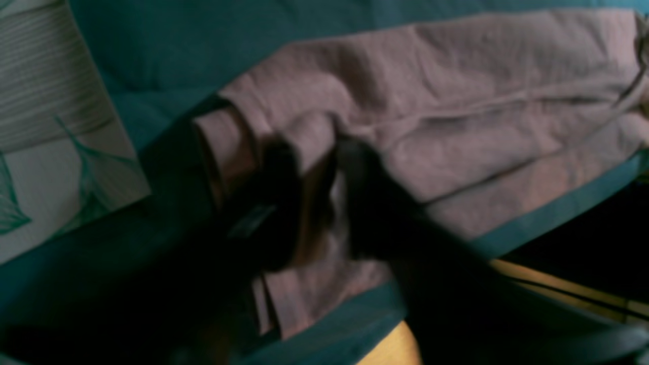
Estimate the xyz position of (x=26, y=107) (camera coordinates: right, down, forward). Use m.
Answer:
(-0.129, -0.033, 0.114)

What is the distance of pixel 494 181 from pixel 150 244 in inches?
9.14

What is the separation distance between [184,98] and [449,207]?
0.179 metres

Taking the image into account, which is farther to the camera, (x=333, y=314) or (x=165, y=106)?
(x=333, y=314)

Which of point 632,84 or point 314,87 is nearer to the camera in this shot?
point 314,87

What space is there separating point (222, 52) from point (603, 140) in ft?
1.106

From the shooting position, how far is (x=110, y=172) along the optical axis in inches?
5.01

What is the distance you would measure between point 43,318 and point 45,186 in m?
0.061

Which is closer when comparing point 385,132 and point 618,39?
point 385,132

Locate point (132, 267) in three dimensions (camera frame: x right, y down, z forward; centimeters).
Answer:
(-9.7, 4.1, 13.5)

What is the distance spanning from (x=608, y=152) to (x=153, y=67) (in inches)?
15.11

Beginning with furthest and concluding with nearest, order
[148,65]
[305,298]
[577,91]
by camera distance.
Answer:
[577,91] → [305,298] → [148,65]

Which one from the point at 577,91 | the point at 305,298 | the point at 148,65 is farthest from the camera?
the point at 577,91

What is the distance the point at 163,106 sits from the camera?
0.133 metres

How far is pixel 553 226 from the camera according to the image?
0.254m

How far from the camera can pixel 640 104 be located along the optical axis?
0.905 ft

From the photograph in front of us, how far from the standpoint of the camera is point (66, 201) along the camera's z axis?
0.400ft

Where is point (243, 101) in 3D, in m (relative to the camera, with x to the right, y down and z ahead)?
(-0.043, -0.041, 0.136)

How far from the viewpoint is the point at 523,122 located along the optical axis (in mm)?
218

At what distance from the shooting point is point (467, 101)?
194 millimetres

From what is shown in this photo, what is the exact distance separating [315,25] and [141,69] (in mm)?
93

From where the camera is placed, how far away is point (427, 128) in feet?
0.603

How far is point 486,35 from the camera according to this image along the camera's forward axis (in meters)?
0.195
